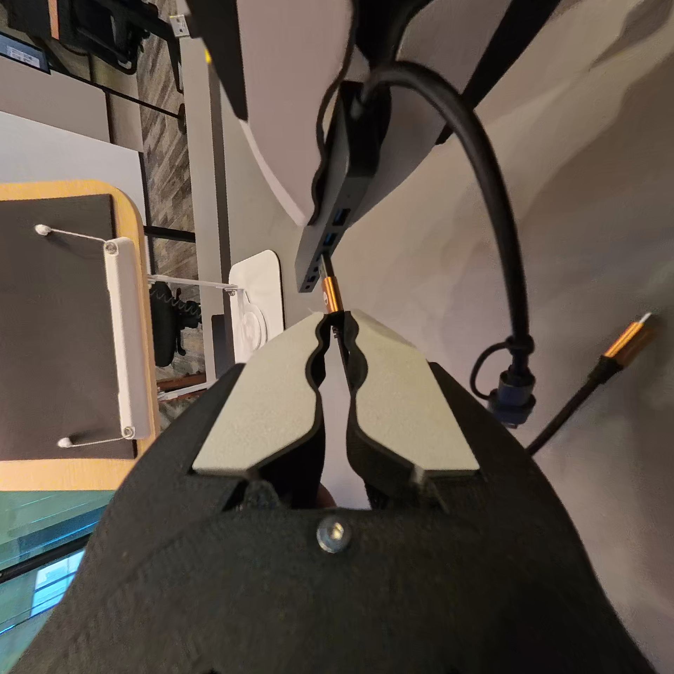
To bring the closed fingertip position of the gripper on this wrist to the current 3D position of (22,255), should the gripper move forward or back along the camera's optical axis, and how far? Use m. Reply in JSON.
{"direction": "forward", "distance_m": 0.160}

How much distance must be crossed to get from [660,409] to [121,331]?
1.331ft

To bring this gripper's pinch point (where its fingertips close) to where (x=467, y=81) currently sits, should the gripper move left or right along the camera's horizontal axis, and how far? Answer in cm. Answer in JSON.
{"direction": "right", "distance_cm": 3.8}

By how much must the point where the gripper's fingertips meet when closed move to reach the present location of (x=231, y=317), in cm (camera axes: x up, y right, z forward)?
(2.5, -18.9, 36.4)

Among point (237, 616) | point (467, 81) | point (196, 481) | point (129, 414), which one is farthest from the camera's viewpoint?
point (129, 414)

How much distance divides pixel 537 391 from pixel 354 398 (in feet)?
0.505

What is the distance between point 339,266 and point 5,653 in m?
6.813

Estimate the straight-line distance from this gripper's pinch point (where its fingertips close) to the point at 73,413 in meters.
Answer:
0.353

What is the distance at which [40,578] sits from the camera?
3.883 m

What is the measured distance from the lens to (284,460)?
6.6 cm

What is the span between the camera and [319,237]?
0.409 ft

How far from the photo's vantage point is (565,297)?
16.2 cm

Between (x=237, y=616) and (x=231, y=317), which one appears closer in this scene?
(x=237, y=616)

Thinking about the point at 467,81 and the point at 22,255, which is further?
the point at 22,255

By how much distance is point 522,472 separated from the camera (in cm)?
6.2

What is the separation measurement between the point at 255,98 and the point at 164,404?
202.42 inches

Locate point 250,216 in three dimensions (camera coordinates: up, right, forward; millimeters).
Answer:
(184, -133, 433)

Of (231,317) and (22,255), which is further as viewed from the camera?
(231,317)

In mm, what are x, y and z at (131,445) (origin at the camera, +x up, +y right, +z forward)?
(-121, -229, 315)

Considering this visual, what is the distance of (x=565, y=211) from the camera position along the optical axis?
0.523 feet

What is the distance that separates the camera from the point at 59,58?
3.442 meters

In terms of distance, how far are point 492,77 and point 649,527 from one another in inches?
8.57

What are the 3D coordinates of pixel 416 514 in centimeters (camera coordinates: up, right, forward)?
(-3.2, 1.4, 5.1)

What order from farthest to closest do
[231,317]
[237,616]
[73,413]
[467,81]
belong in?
[231,317] > [73,413] > [467,81] > [237,616]

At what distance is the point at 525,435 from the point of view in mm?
183

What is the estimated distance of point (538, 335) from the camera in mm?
174

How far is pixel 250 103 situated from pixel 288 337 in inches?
2.82
